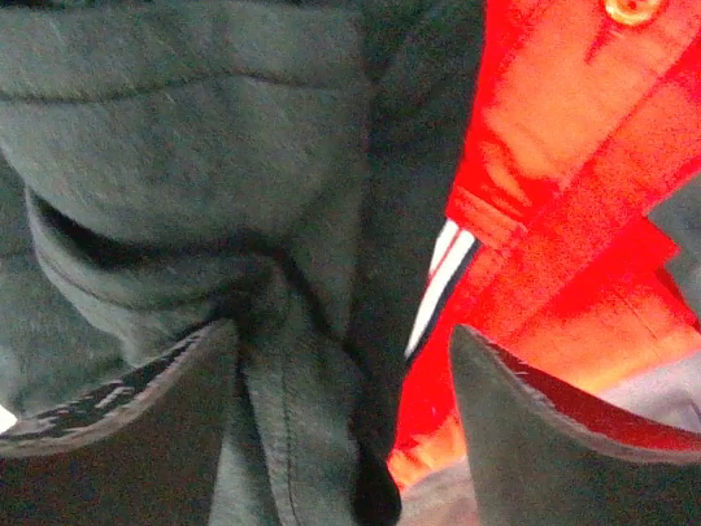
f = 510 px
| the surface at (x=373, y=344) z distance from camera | 17.6 cm |
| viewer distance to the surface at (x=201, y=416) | 11.2 cm |
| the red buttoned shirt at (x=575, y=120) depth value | 15.0 cm |
